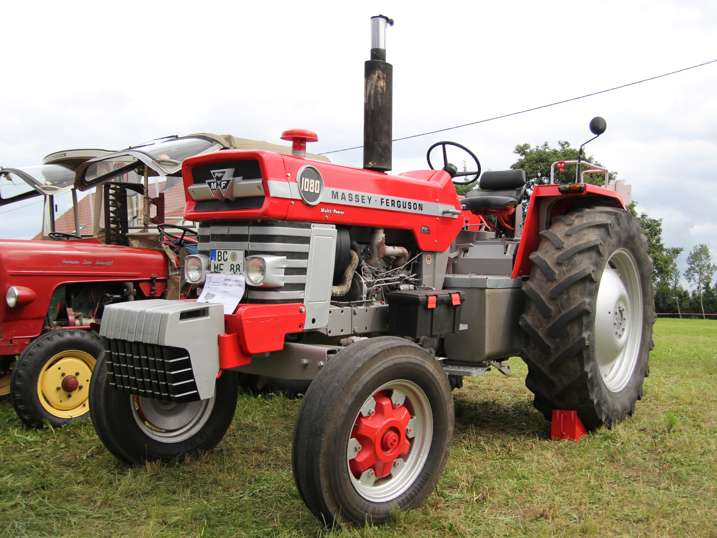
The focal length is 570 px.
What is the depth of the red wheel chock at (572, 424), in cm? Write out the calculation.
Endpoints: (551, 431), (588, 431)
Actual size ≈ 24.9 cm
Apparent size = 588 - 551 = 37 px
Depth = focal length * actual size / apparent size = 570 * 24.9 / 37 = 383.6 cm
